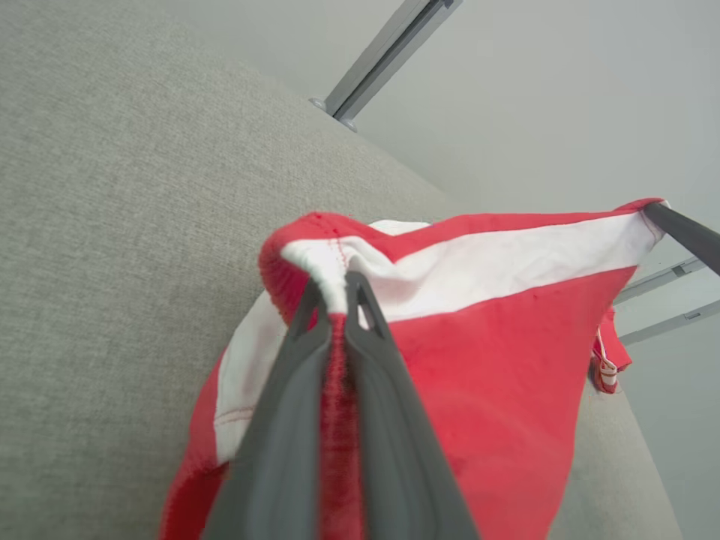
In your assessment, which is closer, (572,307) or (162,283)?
(162,283)

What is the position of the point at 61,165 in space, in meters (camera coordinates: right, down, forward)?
(-0.123, -0.043, 0.143)

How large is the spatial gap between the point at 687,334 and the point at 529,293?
108.4 cm

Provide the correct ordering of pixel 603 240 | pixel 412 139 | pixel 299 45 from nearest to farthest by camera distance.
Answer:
pixel 603 240 → pixel 299 45 → pixel 412 139

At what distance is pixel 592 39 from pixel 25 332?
2.473 feet

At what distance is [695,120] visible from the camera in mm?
680

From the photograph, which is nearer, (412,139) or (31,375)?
(31,375)

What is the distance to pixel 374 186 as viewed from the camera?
0.311 metres

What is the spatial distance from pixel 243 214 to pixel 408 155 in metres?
0.586

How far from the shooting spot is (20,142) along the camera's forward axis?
13.6 cm

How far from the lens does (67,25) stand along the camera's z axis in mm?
183

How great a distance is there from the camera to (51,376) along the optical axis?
0.111m

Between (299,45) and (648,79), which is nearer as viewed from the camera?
(299,45)

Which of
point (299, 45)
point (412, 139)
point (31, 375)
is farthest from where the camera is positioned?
point (412, 139)

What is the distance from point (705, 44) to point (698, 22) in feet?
0.153

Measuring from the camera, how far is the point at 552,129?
68.8 cm

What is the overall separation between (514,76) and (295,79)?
1.192 feet

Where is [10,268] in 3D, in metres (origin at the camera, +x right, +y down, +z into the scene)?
(-0.118, -0.001, 0.116)

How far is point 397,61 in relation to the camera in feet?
1.899

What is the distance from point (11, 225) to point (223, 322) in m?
0.083

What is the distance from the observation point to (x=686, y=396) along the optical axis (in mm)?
954

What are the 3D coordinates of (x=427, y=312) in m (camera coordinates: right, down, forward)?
(0.030, 0.019, 0.168)

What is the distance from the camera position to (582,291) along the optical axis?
0.229m
